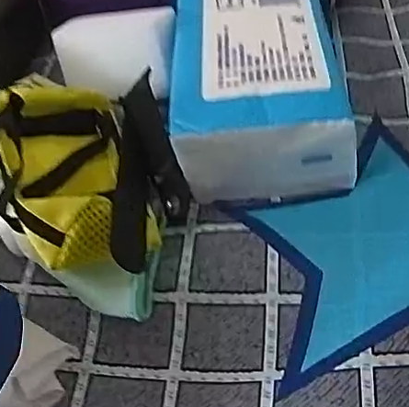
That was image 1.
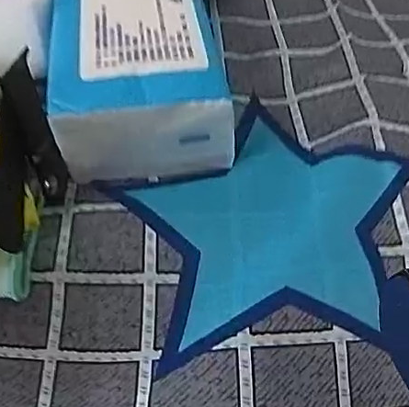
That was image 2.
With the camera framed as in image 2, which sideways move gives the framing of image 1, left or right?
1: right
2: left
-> 2
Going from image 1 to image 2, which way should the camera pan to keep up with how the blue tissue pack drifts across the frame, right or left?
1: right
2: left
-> 2
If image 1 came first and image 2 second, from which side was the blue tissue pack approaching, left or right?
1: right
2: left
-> 1
